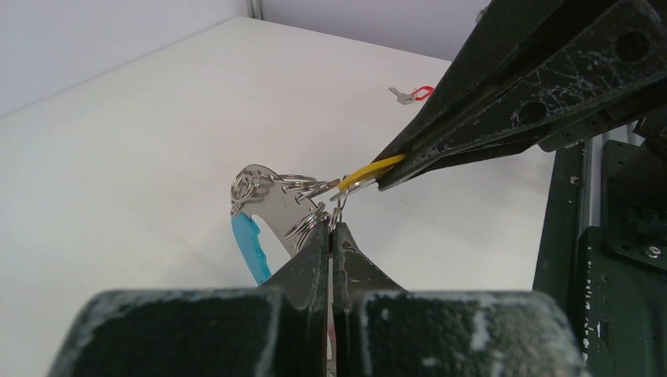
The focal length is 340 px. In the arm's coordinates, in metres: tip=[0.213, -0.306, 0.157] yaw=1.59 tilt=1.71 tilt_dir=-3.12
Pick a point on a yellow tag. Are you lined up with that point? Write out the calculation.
Yellow tag: pixel (374, 169)
Spot straight below the gripper: (332, 363)
Offset right in the picture ≈ 0.019 m
Offset up in the picture ≈ 0.022 m
Picture right, in the arm's axes = (cos(yaw), sin(yaw)) = (cos(1.59), sin(1.59)) = (-0.019, 1.000)
Picture up, in the arm's axes = (-sin(yaw), cos(yaw)) = (-1.000, -0.019)
Move = offset right · picture right + offset up · picture up = 0.019 · (-0.019, 1.000) + 0.022 · (-1.000, -0.019) = (-0.022, 0.019) m
Goal = tip + move = (0.213, -0.306) + (-0.022, 0.019) = (0.191, -0.287) m
Length of the move = √((-0.022)² + 0.019²) = 0.029 m
Lined up (within 0.02 m)? 0.029 ≥ 0.02, so no
